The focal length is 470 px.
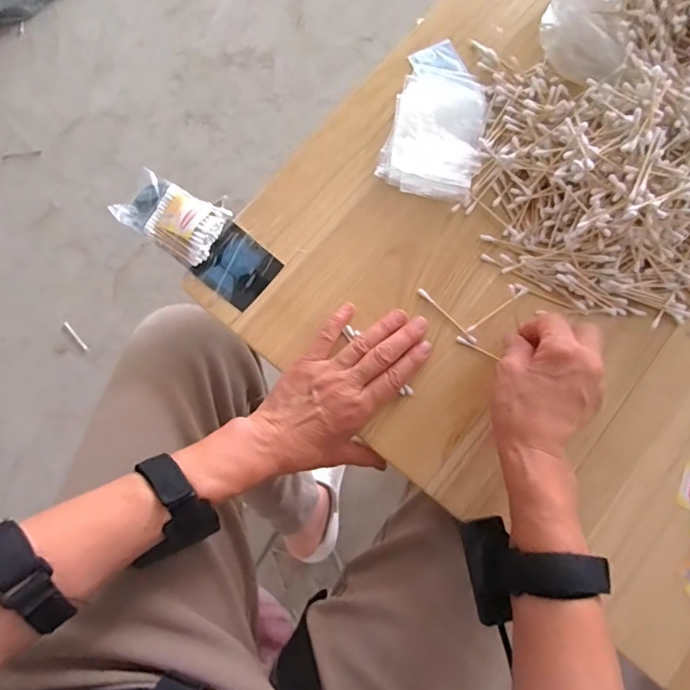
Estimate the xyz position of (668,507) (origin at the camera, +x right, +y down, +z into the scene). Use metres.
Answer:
(0.281, 0.141, 0.411)

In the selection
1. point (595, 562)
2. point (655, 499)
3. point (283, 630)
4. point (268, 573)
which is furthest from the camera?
point (268, 573)

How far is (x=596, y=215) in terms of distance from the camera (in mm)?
396

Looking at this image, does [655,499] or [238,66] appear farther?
[238,66]

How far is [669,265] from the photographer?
1.403ft

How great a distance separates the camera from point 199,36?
1.06 m

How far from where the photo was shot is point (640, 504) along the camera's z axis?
1.351ft

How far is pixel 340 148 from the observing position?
471 mm

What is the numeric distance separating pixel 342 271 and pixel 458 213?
4.99 inches

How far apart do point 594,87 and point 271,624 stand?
588 millimetres

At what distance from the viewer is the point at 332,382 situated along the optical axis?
0.40 meters

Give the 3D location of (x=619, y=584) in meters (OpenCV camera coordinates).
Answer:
(0.232, 0.203, 0.401)

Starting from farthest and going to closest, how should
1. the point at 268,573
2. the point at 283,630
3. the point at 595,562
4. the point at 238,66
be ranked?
the point at 238,66 > the point at 268,573 > the point at 283,630 > the point at 595,562

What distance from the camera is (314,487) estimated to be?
74.5 cm

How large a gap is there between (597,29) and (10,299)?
1096mm

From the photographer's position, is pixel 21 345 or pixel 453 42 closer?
pixel 453 42

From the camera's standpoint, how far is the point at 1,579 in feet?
0.88

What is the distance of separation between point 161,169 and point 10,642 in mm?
915

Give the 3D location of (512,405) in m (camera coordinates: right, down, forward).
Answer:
(0.120, 0.043, 0.339)

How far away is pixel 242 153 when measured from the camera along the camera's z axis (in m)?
1.03

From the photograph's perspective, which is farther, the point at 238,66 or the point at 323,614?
the point at 238,66

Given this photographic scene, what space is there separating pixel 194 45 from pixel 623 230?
103.9 centimetres

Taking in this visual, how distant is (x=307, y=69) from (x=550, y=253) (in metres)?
0.88
